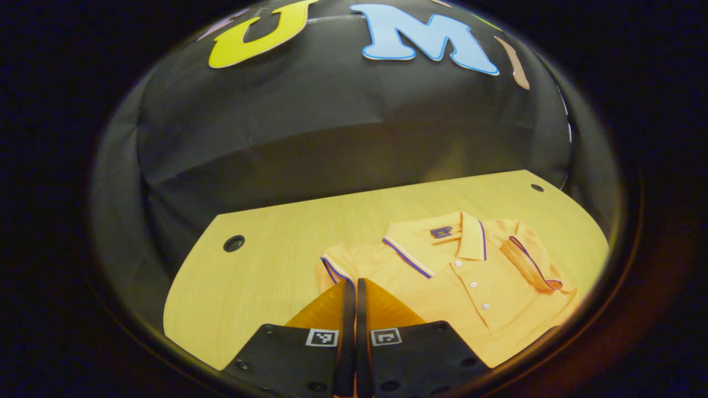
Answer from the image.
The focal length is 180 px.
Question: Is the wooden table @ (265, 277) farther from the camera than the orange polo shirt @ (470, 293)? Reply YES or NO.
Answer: YES

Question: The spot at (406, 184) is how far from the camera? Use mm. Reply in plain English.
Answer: The distance between the lens and the spot at (406, 184) is 455 millimetres.

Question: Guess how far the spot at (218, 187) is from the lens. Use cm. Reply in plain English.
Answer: The distance between the lens and the spot at (218, 187) is 40 centimetres.

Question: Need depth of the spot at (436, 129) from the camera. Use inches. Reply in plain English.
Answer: The camera sees the spot at (436, 129) at a depth of 15 inches.

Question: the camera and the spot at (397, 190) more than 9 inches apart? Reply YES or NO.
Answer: YES

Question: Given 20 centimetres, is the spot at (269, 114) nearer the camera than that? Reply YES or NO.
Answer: NO

